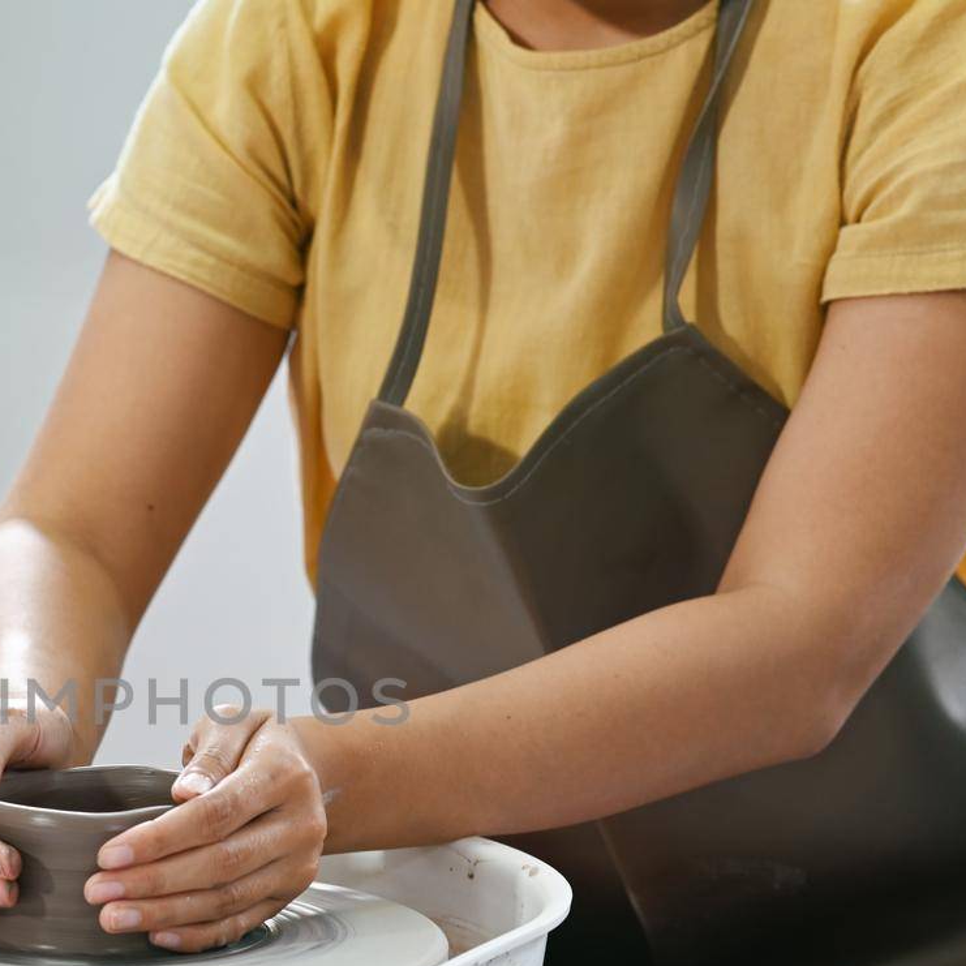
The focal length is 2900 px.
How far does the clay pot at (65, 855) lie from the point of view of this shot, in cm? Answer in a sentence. The clay pot at (65, 855) is at a depth of 138.2 cm.
